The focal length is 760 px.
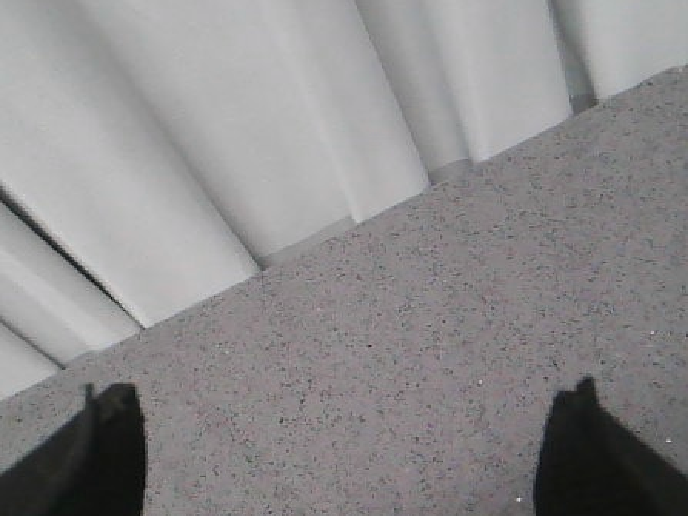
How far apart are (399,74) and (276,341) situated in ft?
0.72

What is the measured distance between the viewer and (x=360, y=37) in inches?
19.29

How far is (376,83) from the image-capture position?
52.0cm

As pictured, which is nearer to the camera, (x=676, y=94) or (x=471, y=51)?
(x=471, y=51)

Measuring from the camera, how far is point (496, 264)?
561 mm

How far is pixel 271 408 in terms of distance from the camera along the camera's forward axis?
21.46 inches

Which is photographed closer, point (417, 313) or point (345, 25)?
point (345, 25)

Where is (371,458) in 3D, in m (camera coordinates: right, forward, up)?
(0.018, 0.502, -0.130)

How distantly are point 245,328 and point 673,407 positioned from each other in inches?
12.03

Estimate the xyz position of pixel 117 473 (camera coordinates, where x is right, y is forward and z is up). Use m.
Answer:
(-0.029, 0.100, -0.028)

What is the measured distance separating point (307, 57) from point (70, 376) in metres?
0.33

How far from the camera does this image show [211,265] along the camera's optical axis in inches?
23.42

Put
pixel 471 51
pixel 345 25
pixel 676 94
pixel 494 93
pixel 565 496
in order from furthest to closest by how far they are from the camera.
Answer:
pixel 676 94 > pixel 494 93 > pixel 471 51 > pixel 345 25 > pixel 565 496

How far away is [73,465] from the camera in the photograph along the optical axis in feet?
0.29

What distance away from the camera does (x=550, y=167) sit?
1.967ft

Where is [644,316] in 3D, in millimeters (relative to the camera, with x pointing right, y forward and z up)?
(198, 505, -38)

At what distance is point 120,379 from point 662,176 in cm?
44.0

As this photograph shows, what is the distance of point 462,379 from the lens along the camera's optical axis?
0.52 metres

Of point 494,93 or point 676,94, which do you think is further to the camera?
point 676,94

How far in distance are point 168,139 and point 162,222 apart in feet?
0.20

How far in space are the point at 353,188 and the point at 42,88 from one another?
0.769 ft

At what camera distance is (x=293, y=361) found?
0.56 meters

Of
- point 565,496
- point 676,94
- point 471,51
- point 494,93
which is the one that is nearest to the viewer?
point 565,496
